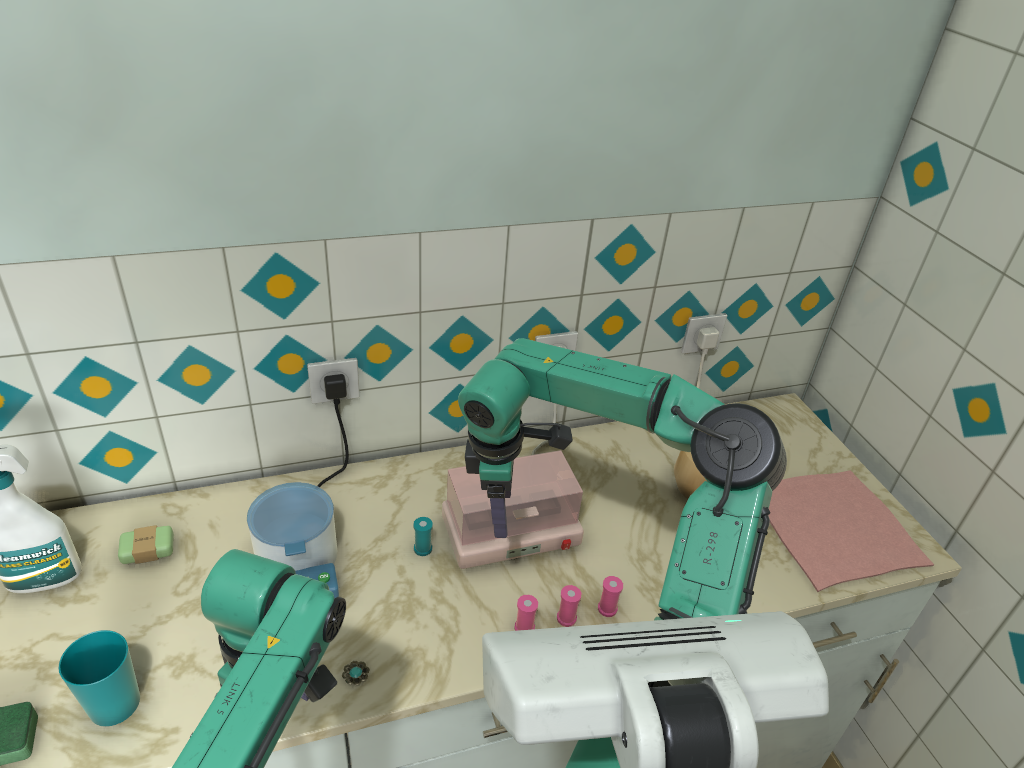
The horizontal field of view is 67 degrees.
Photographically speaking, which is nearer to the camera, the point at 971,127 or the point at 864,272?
the point at 971,127

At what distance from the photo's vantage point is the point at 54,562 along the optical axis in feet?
3.790

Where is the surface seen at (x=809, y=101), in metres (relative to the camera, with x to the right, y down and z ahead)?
(0.502, -0.476, 1.298)

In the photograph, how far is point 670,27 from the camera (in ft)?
3.760

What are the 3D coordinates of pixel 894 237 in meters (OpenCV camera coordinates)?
(0.723, -0.277, 1.455)

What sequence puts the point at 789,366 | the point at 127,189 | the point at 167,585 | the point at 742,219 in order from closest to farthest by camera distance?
the point at 127,189 → the point at 167,585 → the point at 742,219 → the point at 789,366

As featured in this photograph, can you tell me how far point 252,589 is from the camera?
2.236 ft

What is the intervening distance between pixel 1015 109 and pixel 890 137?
0.225 m

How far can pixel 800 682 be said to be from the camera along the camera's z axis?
0.475 m

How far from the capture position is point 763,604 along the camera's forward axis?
125.7 centimetres

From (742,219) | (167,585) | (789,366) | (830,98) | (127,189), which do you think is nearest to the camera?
(127,189)

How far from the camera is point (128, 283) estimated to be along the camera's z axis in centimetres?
112.7

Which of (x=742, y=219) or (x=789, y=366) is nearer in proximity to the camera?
(x=742, y=219)

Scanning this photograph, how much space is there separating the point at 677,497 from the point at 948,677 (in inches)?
24.81

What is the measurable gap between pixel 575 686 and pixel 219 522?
3.311 ft

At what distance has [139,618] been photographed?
1155 millimetres

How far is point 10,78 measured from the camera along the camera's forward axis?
0.932 metres

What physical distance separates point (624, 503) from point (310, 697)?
0.802m

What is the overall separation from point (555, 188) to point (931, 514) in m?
0.941

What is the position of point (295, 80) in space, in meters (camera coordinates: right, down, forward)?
(-0.290, -0.407, 1.031)

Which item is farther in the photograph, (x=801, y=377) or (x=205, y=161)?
(x=801, y=377)

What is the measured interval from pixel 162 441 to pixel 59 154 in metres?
0.503

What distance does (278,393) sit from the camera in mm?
1322
